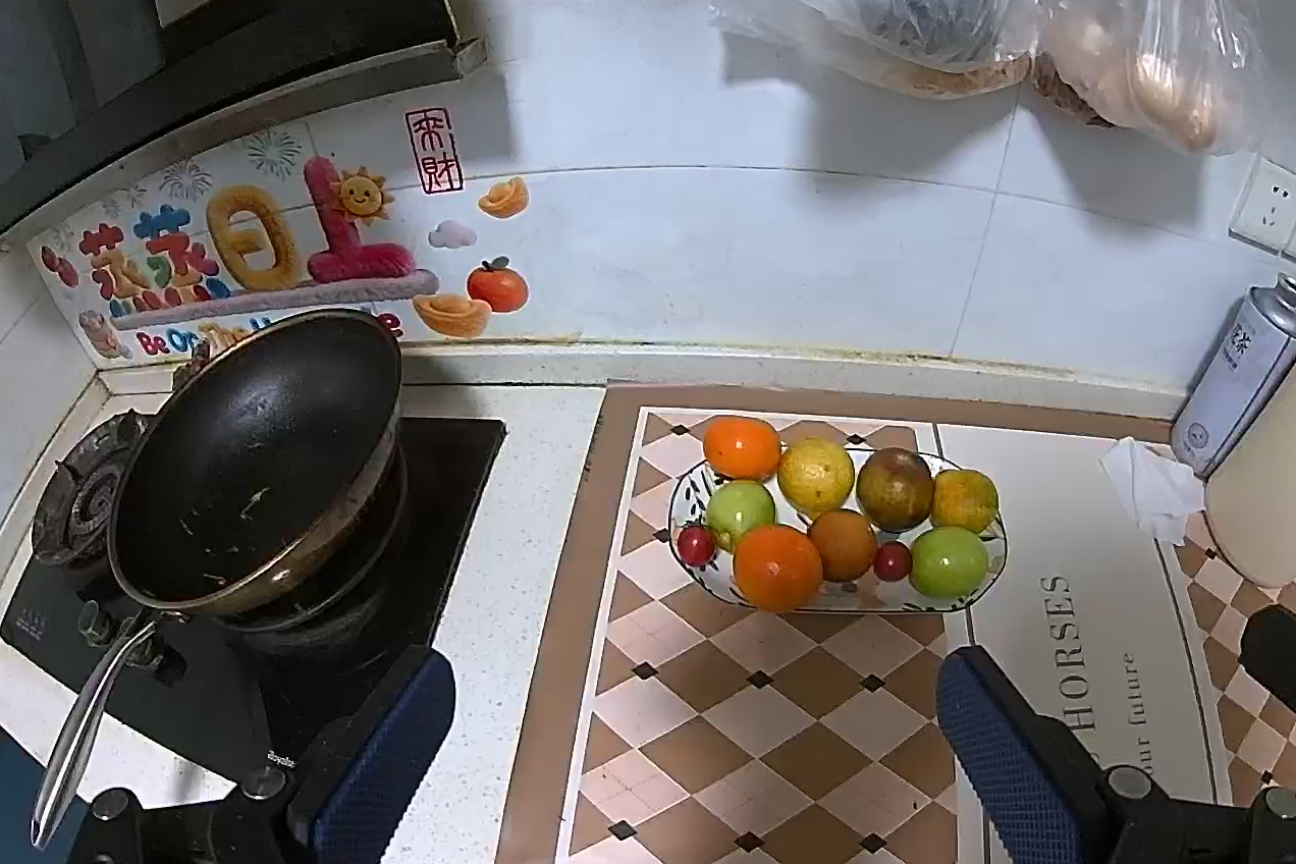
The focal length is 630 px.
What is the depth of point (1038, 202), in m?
0.427
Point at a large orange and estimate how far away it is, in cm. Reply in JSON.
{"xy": [775, 559], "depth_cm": 40.6}
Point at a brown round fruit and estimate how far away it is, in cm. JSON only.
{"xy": [843, 536], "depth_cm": 43.3}
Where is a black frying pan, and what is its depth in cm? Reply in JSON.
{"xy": [260, 463], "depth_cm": 48.3}
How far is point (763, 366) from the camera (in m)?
0.591
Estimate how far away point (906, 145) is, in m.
0.412
